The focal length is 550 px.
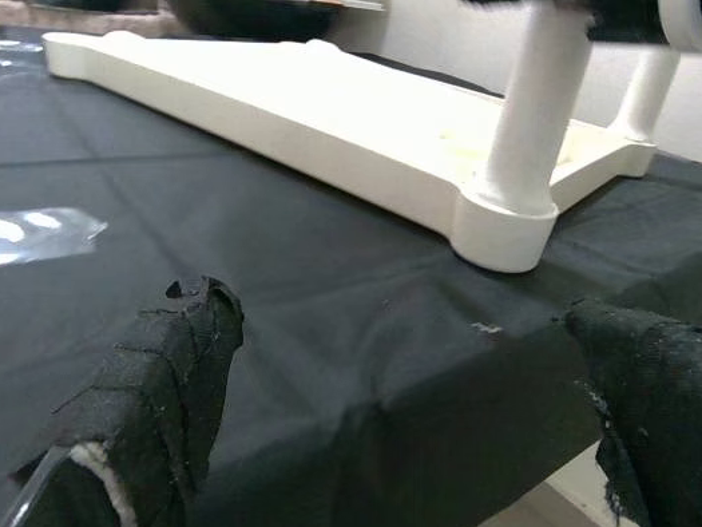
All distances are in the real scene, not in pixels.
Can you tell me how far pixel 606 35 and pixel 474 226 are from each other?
0.368 ft

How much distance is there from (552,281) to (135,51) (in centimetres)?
43.4

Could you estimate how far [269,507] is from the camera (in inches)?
6.38

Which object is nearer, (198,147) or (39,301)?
(39,301)

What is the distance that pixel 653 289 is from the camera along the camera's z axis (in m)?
0.310

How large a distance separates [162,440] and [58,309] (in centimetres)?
16.4

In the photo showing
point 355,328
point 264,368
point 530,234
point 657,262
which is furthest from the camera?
point 657,262

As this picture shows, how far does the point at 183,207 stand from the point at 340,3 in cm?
72.3

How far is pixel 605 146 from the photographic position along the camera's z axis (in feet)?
1.603

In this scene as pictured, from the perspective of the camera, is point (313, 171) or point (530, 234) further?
point (313, 171)

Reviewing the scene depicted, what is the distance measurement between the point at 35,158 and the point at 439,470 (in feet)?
0.983

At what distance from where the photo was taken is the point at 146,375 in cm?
7.1

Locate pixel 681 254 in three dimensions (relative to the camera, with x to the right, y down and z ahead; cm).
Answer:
(22.0, -0.6, 35.0)

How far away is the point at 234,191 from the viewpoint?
33.9 centimetres

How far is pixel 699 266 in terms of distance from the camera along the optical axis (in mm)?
350

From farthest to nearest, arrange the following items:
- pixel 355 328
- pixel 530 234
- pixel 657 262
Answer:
pixel 657 262, pixel 530 234, pixel 355 328

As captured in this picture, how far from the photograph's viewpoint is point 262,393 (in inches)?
7.18

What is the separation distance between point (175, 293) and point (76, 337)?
112 millimetres

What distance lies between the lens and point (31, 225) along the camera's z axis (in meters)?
0.264

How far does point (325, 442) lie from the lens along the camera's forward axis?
0.169m

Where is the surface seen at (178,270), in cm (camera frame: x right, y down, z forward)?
(-7.8, 0.3, 24.8)

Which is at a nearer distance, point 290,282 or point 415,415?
point 415,415

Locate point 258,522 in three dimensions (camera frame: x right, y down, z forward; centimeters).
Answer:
(-2.7, 7.5, 16.1)
